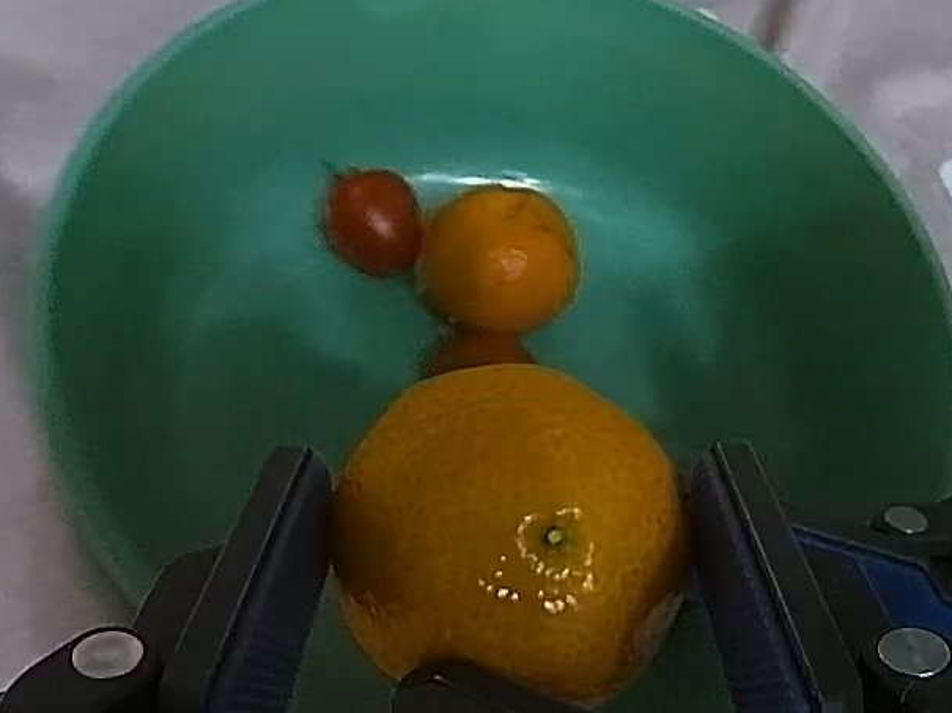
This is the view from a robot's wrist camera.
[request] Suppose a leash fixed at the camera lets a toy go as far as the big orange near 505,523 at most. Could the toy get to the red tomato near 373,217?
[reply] no
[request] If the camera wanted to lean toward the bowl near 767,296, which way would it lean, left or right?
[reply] right
